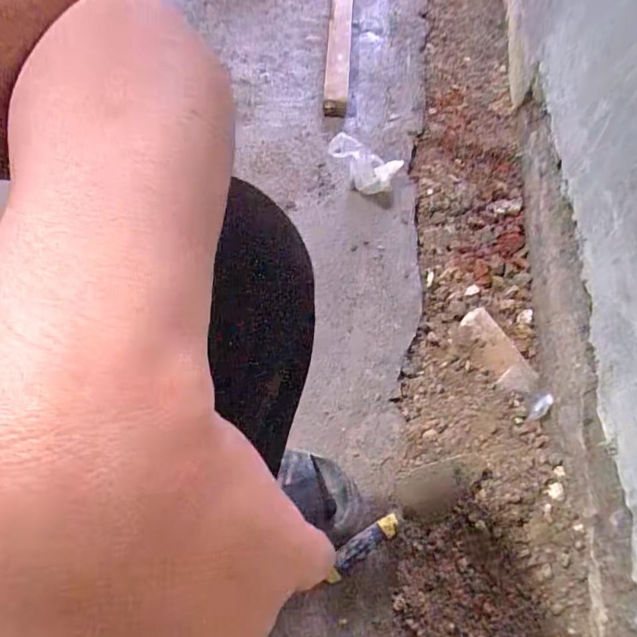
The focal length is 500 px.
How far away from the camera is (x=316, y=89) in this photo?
3.909 feet

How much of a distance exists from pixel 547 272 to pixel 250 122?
2.279 feet

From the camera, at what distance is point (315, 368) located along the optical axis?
2.715ft

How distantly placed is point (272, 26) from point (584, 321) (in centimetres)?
112.6

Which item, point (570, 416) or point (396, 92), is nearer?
point (570, 416)

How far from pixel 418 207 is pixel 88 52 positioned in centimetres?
85.9

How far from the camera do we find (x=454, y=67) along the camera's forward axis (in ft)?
4.232

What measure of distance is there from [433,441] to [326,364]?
0.208 meters

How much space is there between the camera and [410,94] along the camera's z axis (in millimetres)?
1225

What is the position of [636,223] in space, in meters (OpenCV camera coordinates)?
(0.425, -0.127, 0.670)

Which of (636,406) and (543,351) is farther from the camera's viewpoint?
(543,351)

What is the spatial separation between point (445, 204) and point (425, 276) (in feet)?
0.654

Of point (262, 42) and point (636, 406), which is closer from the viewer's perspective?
point (636, 406)

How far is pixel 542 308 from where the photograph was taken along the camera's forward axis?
3.013 feet

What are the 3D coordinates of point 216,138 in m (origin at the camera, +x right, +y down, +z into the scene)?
(-0.058, -0.103, 0.286)

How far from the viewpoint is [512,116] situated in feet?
3.782

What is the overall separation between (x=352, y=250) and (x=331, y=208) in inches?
4.35

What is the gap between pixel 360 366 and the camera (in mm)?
841

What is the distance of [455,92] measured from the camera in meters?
1.229

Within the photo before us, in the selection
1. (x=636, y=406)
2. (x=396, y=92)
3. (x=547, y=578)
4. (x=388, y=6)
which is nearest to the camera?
(x=636, y=406)

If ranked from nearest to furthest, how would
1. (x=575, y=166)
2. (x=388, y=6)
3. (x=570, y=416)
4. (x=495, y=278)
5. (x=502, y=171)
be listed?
(x=570, y=416)
(x=575, y=166)
(x=495, y=278)
(x=502, y=171)
(x=388, y=6)

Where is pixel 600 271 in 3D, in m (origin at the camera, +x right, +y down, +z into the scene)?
(0.413, -0.069, 0.731)

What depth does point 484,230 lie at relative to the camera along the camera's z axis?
1035mm
